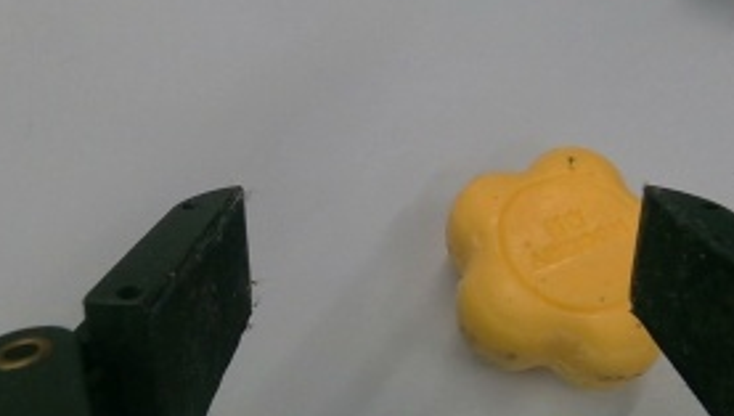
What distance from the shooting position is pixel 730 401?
0.08 m

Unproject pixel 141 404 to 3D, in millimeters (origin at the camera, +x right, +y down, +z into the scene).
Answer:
(-27, 23, 69)

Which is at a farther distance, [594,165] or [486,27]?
[486,27]

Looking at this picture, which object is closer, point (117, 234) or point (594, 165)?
point (594, 165)

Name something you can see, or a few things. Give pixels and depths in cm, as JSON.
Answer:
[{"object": "flower-shaped orange soap bar", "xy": [547, 263], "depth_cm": 14.0}]

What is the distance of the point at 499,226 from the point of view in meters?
0.15

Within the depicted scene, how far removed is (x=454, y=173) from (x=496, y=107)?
0.03 metres

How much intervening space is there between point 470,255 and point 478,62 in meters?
0.10

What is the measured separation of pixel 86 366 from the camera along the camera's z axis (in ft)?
0.22

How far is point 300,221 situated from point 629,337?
4.12 inches

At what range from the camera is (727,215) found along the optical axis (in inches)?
3.34

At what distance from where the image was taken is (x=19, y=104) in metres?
0.22

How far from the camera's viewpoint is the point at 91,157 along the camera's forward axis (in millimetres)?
209

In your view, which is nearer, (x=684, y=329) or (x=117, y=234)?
(x=684, y=329)

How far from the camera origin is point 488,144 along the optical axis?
20.1 cm

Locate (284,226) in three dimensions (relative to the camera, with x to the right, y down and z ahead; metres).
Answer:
(-0.027, 0.006, 0.190)

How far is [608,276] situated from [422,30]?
0.13 metres

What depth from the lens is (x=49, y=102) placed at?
0.22 m
